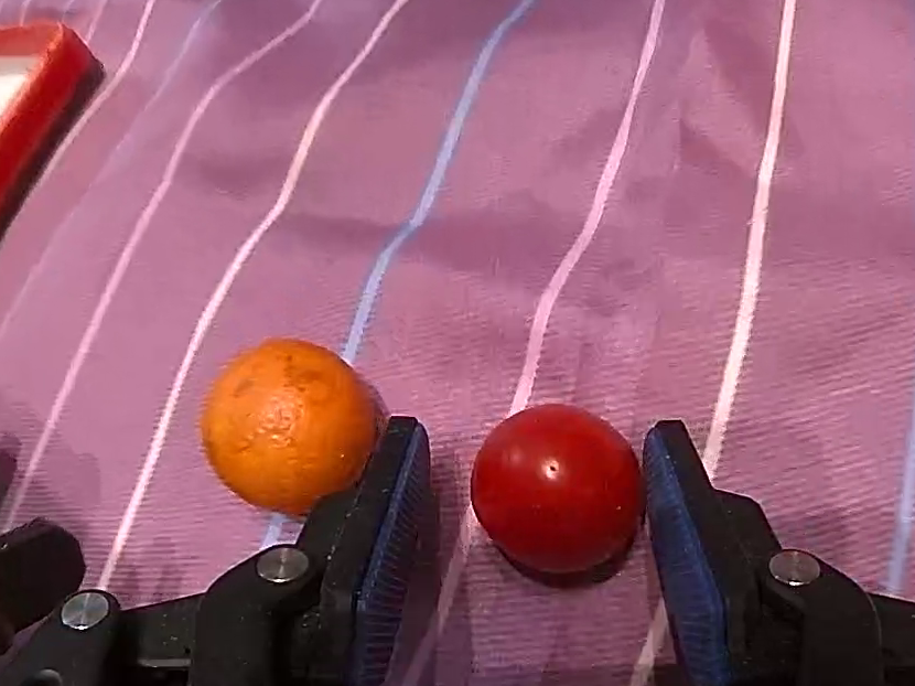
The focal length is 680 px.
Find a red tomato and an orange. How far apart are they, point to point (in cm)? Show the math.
Red tomato: at (556, 488), depth ≈ 10.4 cm
Orange: at (291, 424), depth ≈ 11.9 cm
Difference in the image plane ≈ 4.9 cm
Depth difference = 11.9 - 10.4 = 1.5 cm
Distance = √(difference in the image plane² + depth difference²) = √(4.9² + 1.5²) = 5.1 cm
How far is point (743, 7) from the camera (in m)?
0.18
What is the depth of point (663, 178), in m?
0.16
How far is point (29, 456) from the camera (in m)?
0.15
